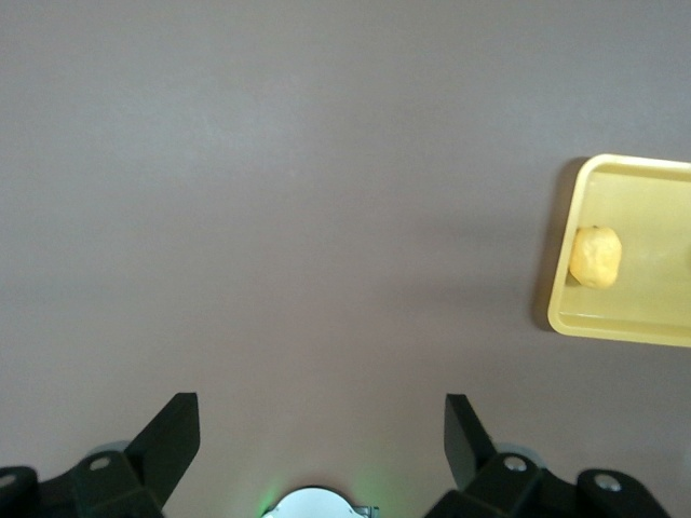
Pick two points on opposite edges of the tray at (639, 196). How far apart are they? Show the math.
Physical size ≈ 26.1 cm
Opposite edges: (618, 338), (636, 158)
Apparent size = √((636 − 618)² + (338 − 158)²) = 181 px
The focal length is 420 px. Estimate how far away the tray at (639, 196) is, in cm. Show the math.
Depth = focal length × physical size / apparent size = 420 × 26.1 / 181 = 60.6 cm
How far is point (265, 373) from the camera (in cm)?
65.7
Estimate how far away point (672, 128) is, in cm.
56.6
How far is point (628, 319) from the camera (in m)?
0.628
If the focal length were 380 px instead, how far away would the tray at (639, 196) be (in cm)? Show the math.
Depth = focal length × physical size / apparent size = 380 × 26.1 / 181 = 54.8 cm
